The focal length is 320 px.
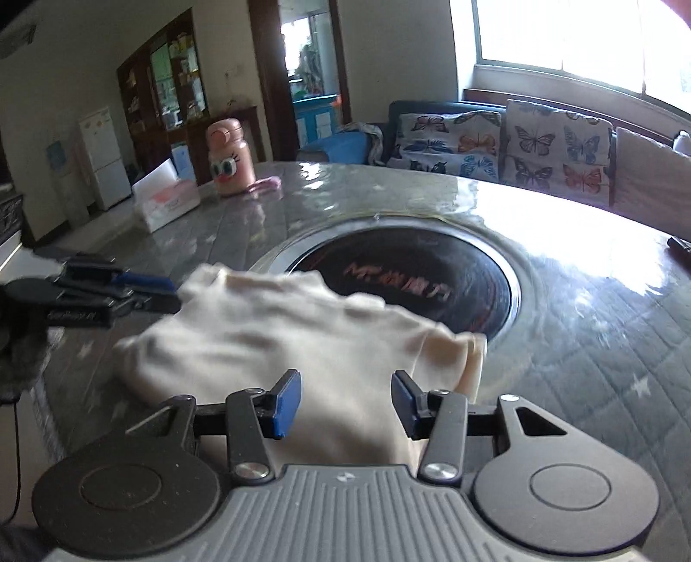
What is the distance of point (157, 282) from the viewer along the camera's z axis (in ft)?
0.775

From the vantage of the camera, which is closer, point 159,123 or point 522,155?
point 522,155

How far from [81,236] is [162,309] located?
13.712 feet

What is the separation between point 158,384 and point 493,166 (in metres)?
1.720

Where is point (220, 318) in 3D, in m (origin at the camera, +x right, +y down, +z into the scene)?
(-0.110, 0.017, 0.267)

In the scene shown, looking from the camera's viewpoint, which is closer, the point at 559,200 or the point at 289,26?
the point at 559,200

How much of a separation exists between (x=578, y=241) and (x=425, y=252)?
225 millimetres

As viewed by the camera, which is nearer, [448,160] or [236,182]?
[236,182]

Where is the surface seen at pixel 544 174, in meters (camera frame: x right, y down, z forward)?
(1.021, -0.642, 1.330)

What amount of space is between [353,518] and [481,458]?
145mm

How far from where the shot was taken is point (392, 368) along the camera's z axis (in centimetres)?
20.4

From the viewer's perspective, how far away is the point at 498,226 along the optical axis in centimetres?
39.0

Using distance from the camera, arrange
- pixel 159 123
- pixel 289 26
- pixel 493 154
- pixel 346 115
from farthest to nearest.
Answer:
pixel 159 123 > pixel 289 26 > pixel 346 115 > pixel 493 154

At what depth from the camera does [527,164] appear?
1.374 m

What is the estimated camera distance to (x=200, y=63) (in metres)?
2.355

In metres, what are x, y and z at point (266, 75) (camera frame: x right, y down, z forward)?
(-0.681, -1.908, 2.191)

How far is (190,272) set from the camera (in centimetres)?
37.6

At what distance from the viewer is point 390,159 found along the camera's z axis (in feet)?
5.483

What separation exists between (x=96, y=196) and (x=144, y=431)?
4.938 metres

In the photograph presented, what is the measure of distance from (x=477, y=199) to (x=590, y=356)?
0.335m

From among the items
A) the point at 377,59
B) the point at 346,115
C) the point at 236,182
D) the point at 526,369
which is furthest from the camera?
the point at 346,115

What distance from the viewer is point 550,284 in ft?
0.937

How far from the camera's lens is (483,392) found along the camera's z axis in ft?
0.669
